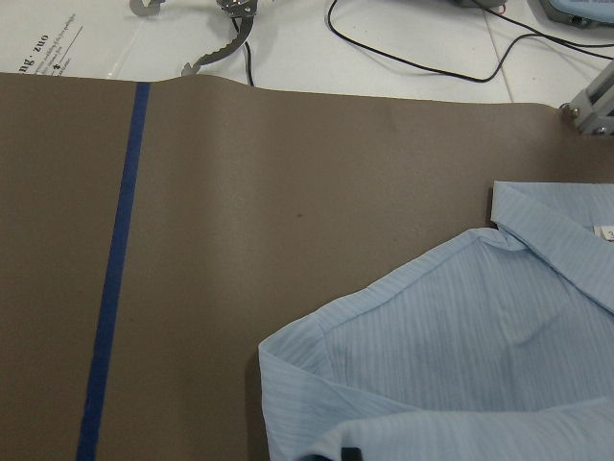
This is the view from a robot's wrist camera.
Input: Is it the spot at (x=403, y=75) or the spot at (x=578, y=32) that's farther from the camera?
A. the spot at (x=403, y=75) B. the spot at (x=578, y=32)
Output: B
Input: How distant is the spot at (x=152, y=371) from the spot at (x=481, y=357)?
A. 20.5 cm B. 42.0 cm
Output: A
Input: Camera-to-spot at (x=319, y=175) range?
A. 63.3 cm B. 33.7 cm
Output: B
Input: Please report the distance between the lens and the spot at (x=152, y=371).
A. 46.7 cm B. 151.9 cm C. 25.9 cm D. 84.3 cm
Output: C
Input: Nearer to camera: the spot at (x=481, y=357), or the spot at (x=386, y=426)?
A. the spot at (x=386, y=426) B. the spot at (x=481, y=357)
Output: A
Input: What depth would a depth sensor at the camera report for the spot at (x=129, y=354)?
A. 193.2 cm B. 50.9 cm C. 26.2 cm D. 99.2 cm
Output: C
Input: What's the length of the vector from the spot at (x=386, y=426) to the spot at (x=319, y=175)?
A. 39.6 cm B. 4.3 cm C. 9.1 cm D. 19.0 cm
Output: D
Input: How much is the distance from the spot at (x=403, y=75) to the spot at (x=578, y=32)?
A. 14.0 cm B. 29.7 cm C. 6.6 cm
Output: B
